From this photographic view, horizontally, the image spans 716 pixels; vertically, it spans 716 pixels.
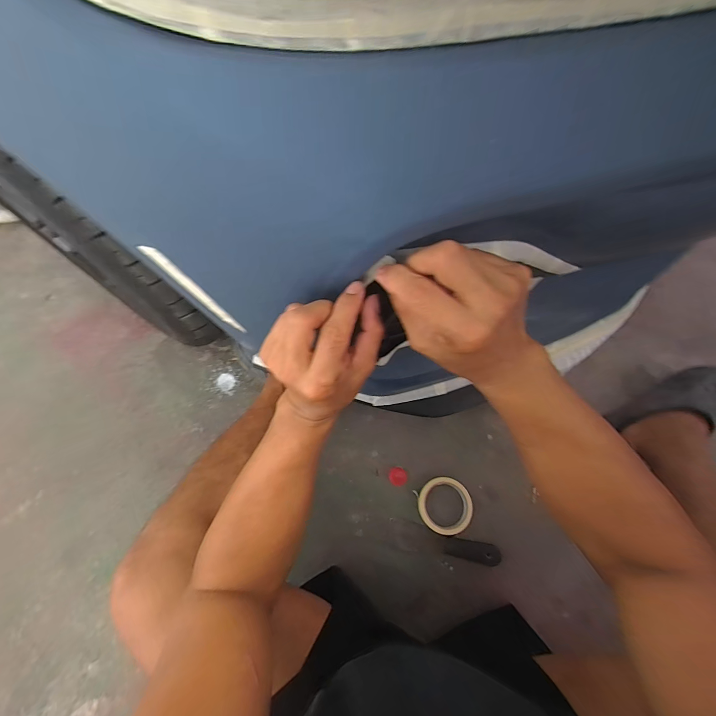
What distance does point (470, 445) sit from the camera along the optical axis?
667 mm

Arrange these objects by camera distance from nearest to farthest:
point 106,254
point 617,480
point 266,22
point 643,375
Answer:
point 266,22
point 617,480
point 106,254
point 643,375

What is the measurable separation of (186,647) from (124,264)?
0.376 metres

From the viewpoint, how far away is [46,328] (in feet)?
2.703

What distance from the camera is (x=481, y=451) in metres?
0.656

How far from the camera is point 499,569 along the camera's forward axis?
1.968 feet

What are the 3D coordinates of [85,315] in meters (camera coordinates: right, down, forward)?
(-0.702, -0.110, 0.845)

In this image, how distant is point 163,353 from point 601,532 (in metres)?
0.847

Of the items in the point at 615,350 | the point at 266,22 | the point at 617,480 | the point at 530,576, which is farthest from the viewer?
the point at 615,350

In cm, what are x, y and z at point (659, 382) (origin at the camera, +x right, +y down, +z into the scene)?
(68.8, 5.5, 74.8)

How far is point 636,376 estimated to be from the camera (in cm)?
74.0

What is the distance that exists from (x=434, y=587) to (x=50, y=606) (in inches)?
26.99

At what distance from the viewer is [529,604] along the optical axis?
584mm

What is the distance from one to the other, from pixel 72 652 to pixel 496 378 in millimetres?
828

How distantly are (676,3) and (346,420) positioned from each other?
0.653 metres

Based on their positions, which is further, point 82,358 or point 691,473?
point 82,358

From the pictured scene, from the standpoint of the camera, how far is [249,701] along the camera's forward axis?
217 mm

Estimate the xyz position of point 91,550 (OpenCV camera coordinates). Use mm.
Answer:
(-499, 360, 615)

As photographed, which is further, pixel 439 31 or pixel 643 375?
pixel 643 375

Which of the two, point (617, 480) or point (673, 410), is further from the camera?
point (673, 410)

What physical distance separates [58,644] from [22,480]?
316 millimetres

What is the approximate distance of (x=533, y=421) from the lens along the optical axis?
265 mm

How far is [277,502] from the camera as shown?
305 millimetres
